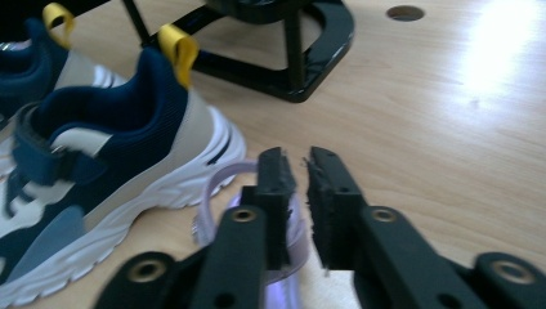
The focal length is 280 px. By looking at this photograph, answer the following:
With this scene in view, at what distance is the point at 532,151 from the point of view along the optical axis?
8.53 inches

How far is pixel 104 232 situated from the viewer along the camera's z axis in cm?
19.6

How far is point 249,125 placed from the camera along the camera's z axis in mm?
275

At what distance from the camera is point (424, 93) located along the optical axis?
0.274m

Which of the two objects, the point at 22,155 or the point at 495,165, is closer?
the point at 22,155

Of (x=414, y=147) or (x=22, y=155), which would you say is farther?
(x=414, y=147)

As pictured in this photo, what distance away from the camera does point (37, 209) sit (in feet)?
0.548

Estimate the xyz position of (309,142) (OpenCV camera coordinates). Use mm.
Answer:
(33, -11, 251)

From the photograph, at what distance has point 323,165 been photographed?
0.092 meters

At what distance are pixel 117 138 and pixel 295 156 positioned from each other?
0.137 m

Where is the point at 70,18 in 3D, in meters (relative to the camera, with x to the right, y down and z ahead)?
(-0.183, -0.123, 0.252)

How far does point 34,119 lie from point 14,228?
0.219 ft

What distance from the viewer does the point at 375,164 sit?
0.227 meters

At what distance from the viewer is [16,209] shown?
169mm

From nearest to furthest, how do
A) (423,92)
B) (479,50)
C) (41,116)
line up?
(41,116)
(423,92)
(479,50)

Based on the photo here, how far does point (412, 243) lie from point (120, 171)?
17.0cm

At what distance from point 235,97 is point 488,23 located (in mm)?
320
